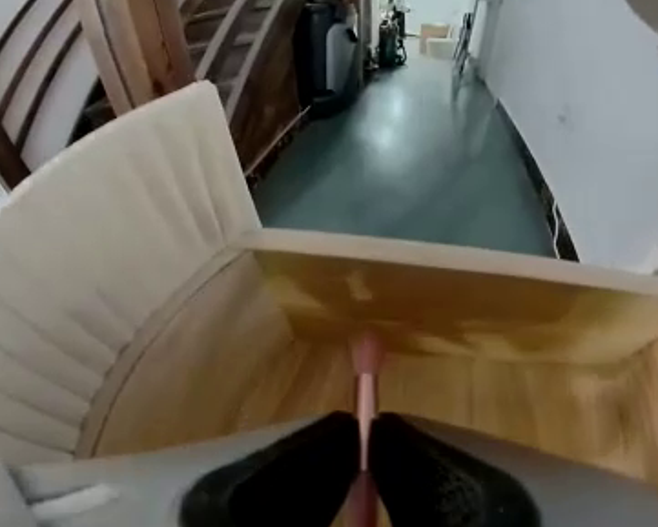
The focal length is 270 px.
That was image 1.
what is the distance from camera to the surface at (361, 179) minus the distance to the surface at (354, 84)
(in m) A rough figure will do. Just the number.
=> -0.5
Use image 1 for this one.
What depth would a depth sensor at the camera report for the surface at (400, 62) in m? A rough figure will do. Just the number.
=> 2.9
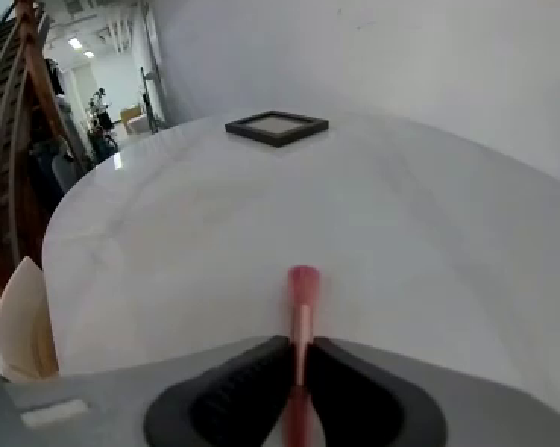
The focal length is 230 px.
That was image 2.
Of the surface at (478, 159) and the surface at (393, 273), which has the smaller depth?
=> surface at (393, 273)
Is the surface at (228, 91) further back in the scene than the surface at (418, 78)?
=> yep
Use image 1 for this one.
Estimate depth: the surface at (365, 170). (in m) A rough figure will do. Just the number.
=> 1.3
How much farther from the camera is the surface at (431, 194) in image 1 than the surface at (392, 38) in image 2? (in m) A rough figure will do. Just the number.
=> 0.8
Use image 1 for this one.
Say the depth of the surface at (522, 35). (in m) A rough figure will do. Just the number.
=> 1.4
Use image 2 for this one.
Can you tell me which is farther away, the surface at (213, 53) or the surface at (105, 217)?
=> surface at (213, 53)
